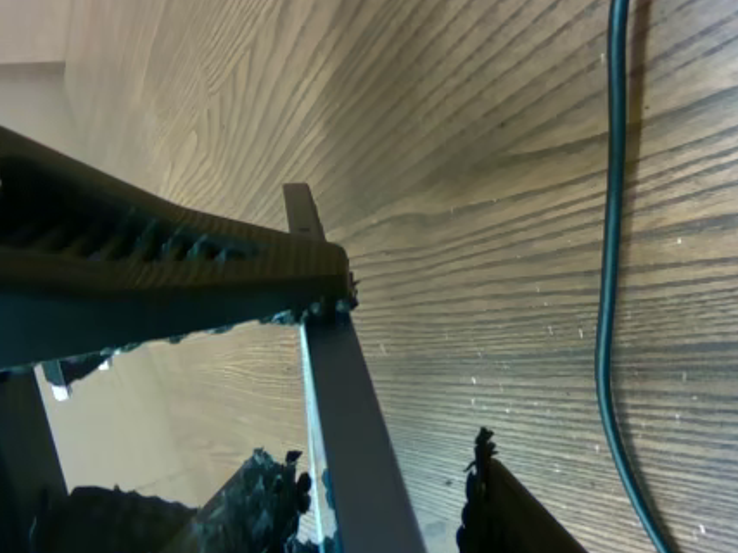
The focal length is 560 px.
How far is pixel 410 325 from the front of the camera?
0.270m

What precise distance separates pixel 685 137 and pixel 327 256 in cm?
10.8

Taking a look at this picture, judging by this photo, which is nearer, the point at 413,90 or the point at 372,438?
the point at 372,438

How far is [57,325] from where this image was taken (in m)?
0.072

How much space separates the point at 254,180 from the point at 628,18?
10.47 inches

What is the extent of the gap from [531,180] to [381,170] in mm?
85

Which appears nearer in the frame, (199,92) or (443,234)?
(443,234)

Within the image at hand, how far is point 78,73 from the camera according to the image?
2.413ft

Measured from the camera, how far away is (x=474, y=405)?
0.806ft

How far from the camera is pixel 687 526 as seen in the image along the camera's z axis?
174 mm

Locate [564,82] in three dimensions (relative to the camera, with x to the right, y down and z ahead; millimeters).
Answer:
(60, -59, 170)

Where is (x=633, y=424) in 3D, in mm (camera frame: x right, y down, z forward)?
(87, 49, 181)

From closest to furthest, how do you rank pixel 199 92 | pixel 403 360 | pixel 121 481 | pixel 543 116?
pixel 543 116
pixel 403 360
pixel 199 92
pixel 121 481

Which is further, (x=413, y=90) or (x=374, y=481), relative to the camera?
(x=413, y=90)

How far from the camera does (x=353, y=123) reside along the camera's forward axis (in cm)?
26.4

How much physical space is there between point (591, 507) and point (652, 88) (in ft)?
0.486

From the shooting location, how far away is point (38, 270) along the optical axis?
72 mm

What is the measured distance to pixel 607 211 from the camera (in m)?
0.168

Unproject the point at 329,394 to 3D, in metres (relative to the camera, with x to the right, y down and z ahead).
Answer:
(-0.005, 0.016, 0.078)

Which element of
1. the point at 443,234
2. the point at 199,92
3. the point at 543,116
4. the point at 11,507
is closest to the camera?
the point at 11,507

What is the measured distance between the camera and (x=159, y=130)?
51.0 centimetres

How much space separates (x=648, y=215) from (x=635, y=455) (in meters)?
0.082

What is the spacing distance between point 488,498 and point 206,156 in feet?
1.314
